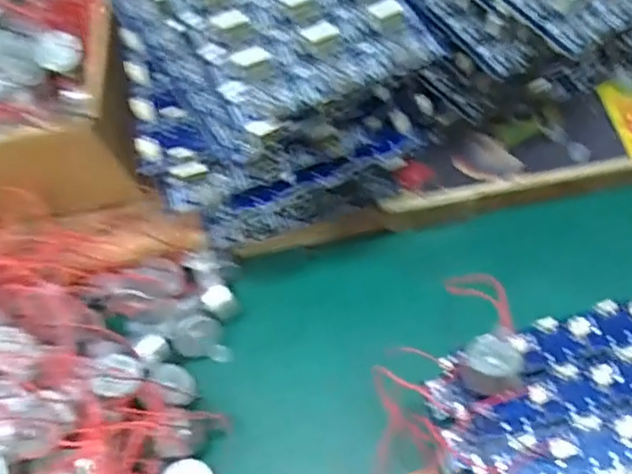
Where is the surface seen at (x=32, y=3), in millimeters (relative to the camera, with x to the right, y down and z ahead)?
(-177, -148, 425)

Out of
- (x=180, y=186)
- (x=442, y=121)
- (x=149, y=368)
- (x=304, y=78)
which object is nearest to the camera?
(x=304, y=78)

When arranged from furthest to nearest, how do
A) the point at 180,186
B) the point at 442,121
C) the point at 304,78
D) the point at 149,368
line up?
1. the point at 442,121
2. the point at 149,368
3. the point at 180,186
4. the point at 304,78

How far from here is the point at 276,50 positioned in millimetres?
271

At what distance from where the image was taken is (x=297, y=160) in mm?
287

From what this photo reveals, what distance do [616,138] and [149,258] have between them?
0.279m

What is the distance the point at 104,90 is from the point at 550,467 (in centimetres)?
28.1

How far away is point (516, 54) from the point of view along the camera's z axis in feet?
0.964

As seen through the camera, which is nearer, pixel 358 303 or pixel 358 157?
pixel 358 157

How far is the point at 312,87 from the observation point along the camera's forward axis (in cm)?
25.9

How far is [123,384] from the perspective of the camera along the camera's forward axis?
0.315 metres

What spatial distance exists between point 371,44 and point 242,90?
2.29 inches

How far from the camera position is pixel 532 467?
0.245m

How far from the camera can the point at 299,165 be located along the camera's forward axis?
289mm

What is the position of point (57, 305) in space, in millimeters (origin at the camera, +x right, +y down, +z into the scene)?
(-134, 36, 346)

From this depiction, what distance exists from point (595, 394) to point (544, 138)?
16.8 cm

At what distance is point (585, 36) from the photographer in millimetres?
265

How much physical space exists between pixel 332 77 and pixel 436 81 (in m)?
0.111

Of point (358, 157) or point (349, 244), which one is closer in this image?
point (358, 157)

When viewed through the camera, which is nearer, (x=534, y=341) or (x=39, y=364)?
(x=534, y=341)

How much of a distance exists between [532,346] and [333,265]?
0.137 metres

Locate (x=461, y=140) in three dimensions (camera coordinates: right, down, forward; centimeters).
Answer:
(8.9, -5.9, 37.0)

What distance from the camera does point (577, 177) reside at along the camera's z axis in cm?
34.9
